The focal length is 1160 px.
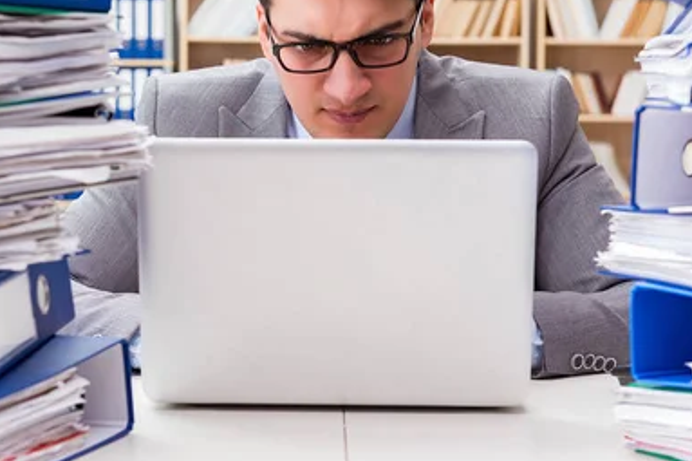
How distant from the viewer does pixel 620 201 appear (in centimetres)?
201

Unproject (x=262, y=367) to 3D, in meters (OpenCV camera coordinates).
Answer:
(-0.07, 0.12, 1.03)

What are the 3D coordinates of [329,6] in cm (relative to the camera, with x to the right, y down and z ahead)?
(-2, -33, 170)

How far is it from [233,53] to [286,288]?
181 inches

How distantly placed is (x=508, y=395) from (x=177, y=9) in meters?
4.91

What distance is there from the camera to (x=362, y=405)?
1.06 m

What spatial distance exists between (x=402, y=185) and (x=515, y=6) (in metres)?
4.58

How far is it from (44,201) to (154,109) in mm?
1146

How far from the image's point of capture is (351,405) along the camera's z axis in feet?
3.47

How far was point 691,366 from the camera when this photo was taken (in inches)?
35.4

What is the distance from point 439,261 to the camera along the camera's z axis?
39.0 inches

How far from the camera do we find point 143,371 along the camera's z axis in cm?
104

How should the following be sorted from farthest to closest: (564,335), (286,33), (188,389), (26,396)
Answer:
1. (286,33)
2. (564,335)
3. (188,389)
4. (26,396)

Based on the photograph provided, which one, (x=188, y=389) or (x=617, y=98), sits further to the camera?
(x=617, y=98)

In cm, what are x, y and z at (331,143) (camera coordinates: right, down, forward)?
(-1, -7, 98)

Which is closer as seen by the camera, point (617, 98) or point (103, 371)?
point (103, 371)

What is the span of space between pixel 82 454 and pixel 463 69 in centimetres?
131

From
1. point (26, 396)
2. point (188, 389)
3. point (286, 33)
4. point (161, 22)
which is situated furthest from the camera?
point (161, 22)

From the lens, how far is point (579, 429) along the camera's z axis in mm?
1016

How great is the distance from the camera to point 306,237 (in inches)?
38.8

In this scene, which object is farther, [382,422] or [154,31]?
[154,31]

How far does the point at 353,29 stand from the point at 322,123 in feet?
0.58

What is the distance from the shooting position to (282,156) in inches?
38.5
